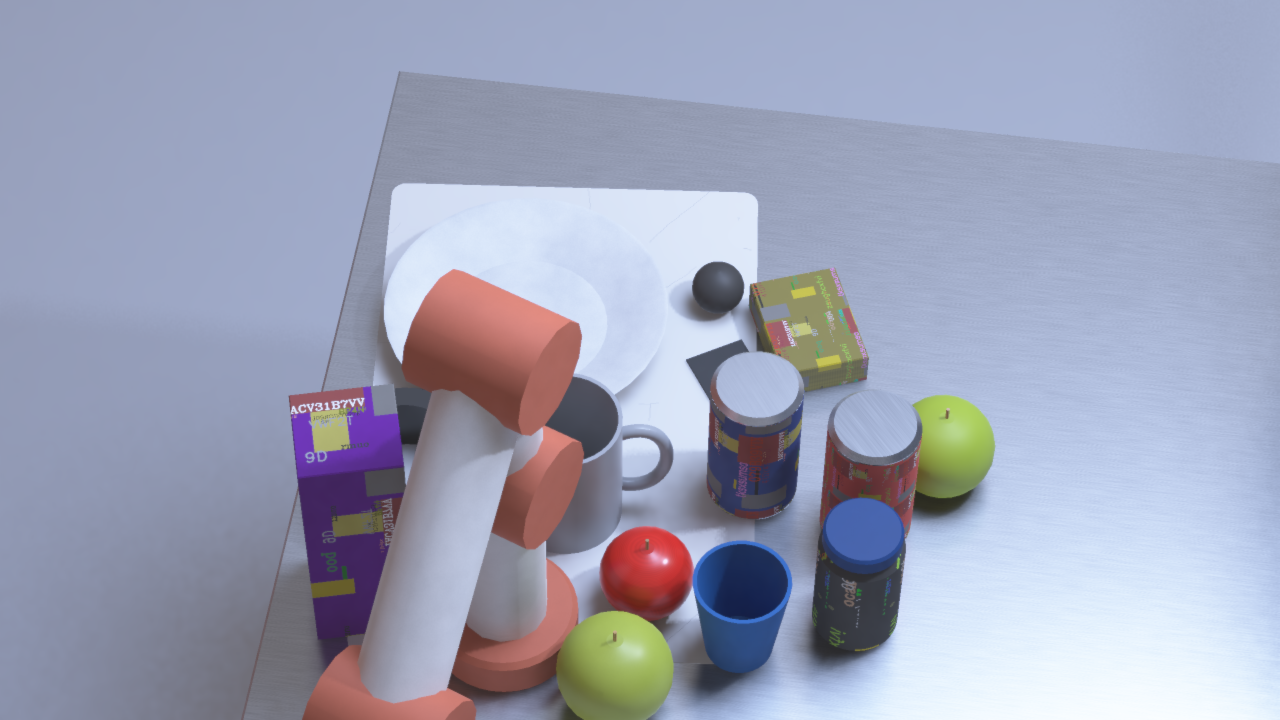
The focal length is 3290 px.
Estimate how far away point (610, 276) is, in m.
2.517
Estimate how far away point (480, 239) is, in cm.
253.3
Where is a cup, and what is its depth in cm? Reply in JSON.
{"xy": [741, 603], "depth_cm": 232.5}
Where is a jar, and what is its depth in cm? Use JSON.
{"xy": [859, 574], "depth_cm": 224.7}
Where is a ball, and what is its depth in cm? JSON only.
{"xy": [718, 287], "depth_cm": 247.7}
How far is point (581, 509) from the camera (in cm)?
233.0
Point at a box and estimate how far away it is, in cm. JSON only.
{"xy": [347, 498], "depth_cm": 219.5}
